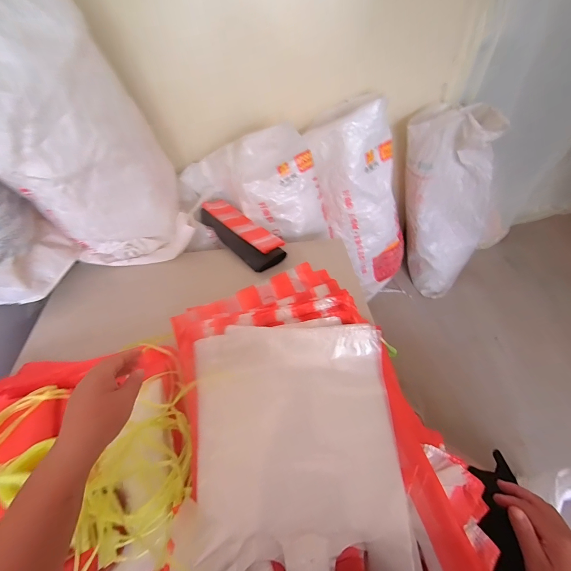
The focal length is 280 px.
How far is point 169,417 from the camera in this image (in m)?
0.49

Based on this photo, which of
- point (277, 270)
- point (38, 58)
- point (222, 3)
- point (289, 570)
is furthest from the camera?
point (222, 3)

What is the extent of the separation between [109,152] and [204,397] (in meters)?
0.55

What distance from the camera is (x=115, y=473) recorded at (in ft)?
1.32

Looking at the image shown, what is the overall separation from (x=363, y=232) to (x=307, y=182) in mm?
297

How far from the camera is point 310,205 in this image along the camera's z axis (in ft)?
2.84

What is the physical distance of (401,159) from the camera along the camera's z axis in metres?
1.10

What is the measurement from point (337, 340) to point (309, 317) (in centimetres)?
6.5

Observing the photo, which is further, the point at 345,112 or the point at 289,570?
the point at 345,112

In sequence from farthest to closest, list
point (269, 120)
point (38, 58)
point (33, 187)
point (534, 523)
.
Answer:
point (269, 120)
point (33, 187)
point (38, 58)
point (534, 523)

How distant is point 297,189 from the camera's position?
0.82 meters

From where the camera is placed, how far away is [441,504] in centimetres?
37.2

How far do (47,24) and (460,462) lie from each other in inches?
37.48

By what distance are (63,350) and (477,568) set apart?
0.92 m

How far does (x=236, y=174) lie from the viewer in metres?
0.86

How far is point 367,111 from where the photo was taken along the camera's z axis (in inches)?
30.73

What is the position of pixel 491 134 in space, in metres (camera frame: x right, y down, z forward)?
(0.546, -0.399, 0.750)

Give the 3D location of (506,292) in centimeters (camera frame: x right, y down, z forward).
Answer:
(97.5, 3.3, 124.5)

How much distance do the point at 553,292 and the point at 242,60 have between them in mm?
1544

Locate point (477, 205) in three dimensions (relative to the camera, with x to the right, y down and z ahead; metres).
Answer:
(0.653, -0.273, 0.963)

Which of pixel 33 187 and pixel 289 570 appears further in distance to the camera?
pixel 33 187

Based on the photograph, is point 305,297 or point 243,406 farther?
point 305,297

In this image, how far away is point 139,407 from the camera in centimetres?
46.6
